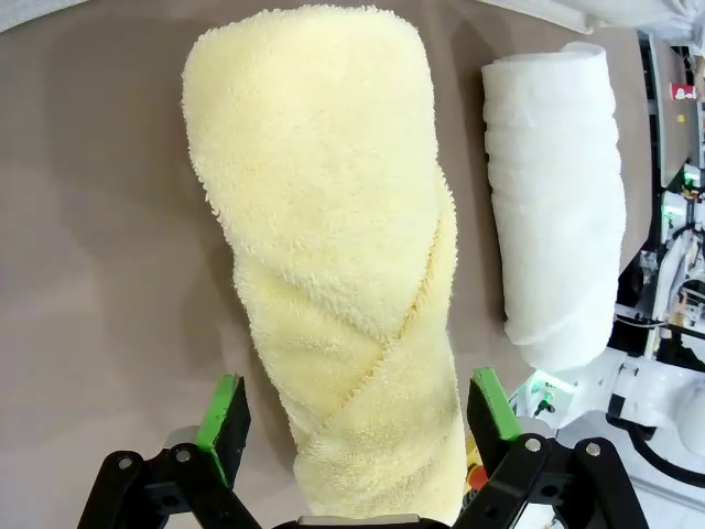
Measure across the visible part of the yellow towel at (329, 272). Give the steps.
Actual span ≈ 7.5 cm
Opposite edges: (236, 289), (457, 249)
Span in pixels = √((457 - 236)² + (289 - 249)²) = 225 px
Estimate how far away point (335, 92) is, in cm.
10.0
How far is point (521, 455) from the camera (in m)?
0.09
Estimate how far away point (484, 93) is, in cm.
23.7
